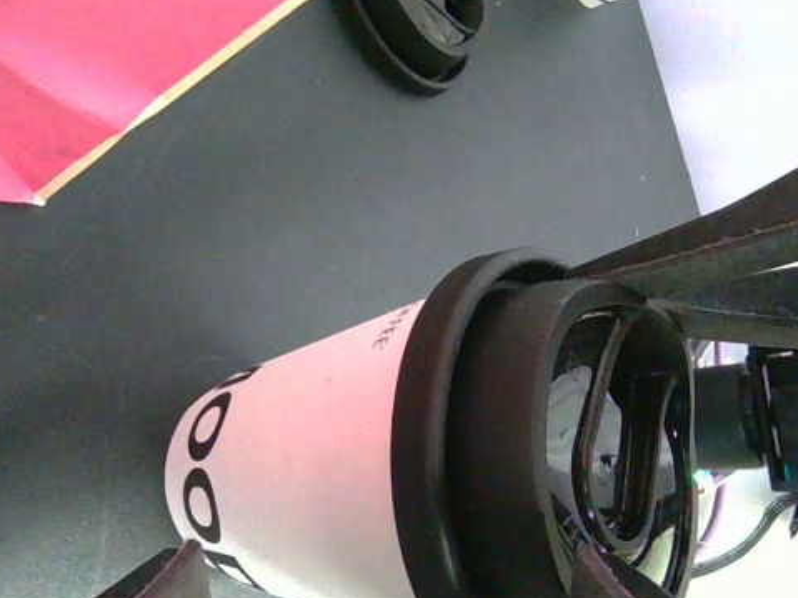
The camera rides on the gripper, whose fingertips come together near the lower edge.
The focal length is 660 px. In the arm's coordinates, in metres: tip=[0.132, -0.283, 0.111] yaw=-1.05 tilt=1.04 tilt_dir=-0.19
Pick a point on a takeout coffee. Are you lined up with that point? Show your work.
Takeout coffee: at (319, 472)
Going straight down, the gripper lands at: (88, 560)
Error right in the image ≈ 0.007 m
Error up in the image ≈ 0.018 m
Image right, in the arm's axes = (cos(yaw), sin(yaw)) = (cos(-1.05), sin(-1.05)) = (0.498, -0.867)
Image up, in the arm's axes = (-sin(yaw), cos(yaw)) = (0.867, 0.498)
Move = error right · image right + error up · image up = 0.007 · (0.498, -0.867) + 0.018 · (0.867, 0.498) = (0.019, 0.003) m
New position = tip + move = (0.132, -0.283) + (0.019, 0.003) = (0.151, -0.280) m
Length of the move = √(0.019² + 0.003²) = 0.019 m
Lined up (within 0.02 m)? 0.019 < 0.02, so yes
